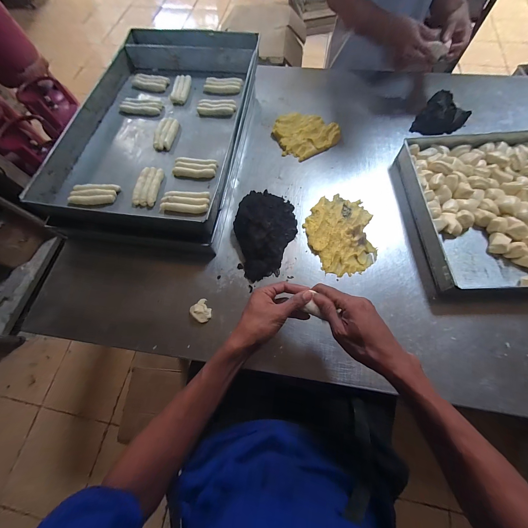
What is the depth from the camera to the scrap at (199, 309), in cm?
48.8
